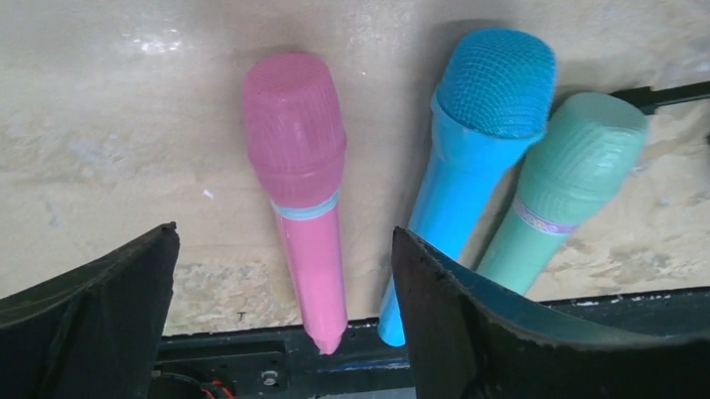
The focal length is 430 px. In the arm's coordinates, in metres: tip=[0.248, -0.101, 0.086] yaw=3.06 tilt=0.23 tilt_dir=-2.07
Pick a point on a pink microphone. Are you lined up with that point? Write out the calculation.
Pink microphone: pixel (291, 105)
Going straight down, the gripper lands at: (280, 165)
Gap right in the image ~ 0.005 m
Gap up in the image ~ 0.028 m
Image right, in the arm's axes = (cos(yaw), sin(yaw)) = (cos(3.06), sin(3.06)) = (-0.997, 0.082)
Image up, in the arm's axes = (-sin(yaw), cos(yaw)) = (-0.082, -0.997)
Move = gap right * image right + gap up * image up = 0.005 * (-0.997, 0.082) + 0.028 * (-0.082, -0.997) = (-0.007, -0.028) m
New position = tip + move = (0.248, -0.101) + (-0.007, -0.028) = (0.241, -0.129) m
Length of the move = sqrt((-0.007)**2 + (-0.028)**2) = 0.029 m
Lined up (within 0.02 m)? 0.029 >= 0.02, so no
